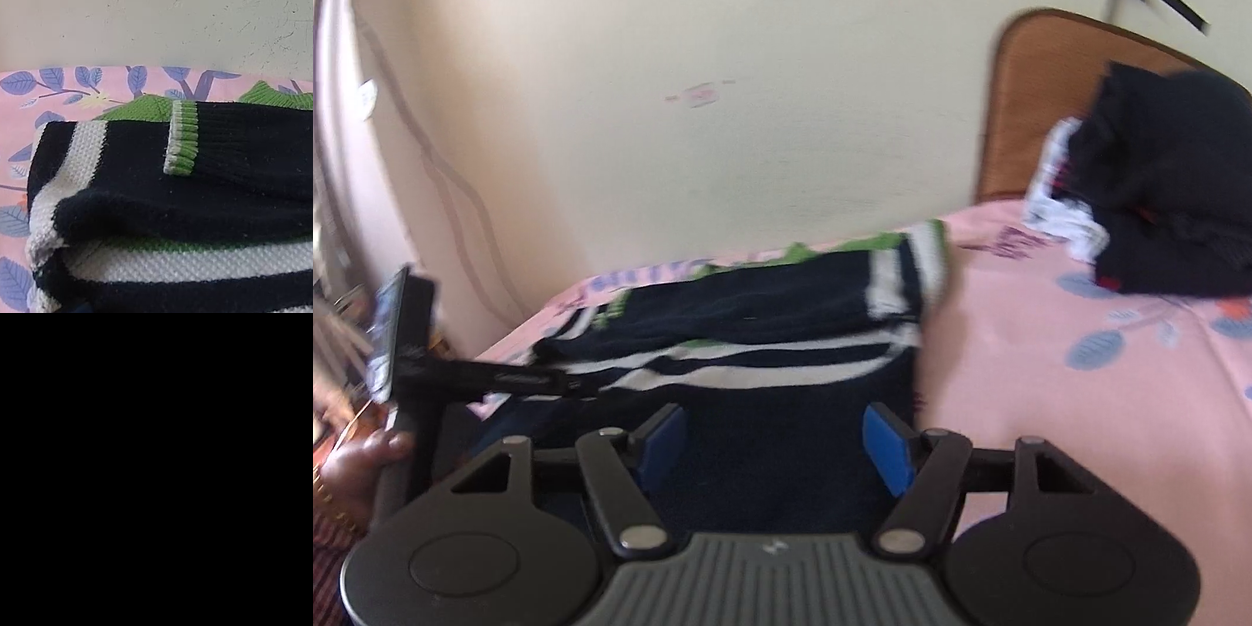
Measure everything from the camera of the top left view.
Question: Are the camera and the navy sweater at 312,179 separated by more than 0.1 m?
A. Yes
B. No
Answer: A

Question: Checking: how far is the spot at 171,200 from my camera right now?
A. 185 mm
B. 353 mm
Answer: A

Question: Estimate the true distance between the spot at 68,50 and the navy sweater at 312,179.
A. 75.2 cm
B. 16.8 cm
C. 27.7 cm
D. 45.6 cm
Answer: C

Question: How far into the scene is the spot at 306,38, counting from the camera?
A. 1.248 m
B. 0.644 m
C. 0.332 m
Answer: C

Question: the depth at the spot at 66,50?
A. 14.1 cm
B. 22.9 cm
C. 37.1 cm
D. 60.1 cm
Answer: C

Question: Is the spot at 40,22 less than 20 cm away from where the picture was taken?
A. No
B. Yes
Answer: A

